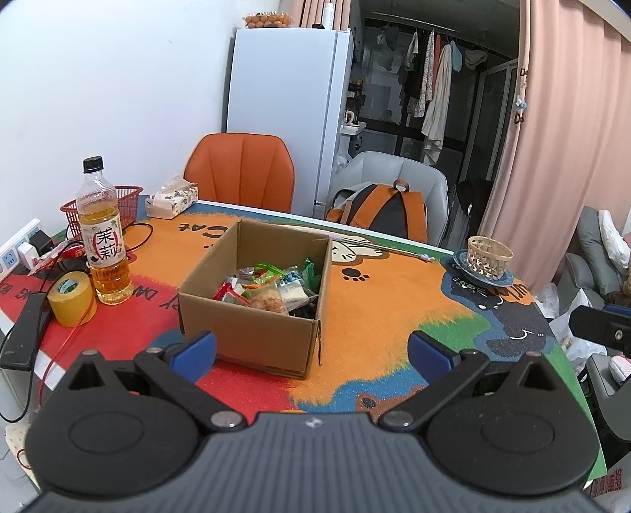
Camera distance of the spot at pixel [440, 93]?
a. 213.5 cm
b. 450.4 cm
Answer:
a. 213.5 cm
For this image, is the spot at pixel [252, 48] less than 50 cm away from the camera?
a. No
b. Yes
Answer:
a. No
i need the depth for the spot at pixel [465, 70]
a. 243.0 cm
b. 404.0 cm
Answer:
a. 243.0 cm
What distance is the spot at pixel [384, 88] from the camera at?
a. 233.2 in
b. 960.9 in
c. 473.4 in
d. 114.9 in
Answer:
d. 114.9 in
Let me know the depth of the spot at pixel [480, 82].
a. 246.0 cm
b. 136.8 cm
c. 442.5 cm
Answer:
a. 246.0 cm
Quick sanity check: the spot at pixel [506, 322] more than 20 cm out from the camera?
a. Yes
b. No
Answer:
a. Yes
